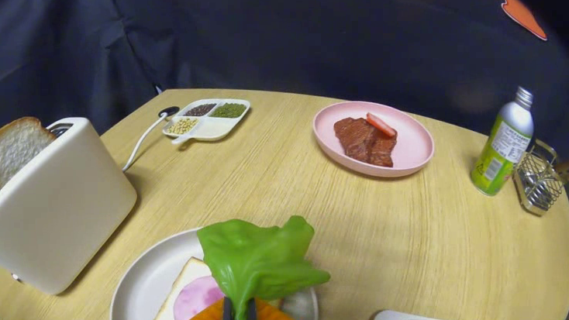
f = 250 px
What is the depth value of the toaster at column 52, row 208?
181 mm
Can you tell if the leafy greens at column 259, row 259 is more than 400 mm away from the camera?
No
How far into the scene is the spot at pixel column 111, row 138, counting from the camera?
521 mm
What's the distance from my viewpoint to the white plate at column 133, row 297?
186 mm
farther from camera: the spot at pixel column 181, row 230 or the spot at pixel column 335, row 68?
The spot at pixel column 335, row 68
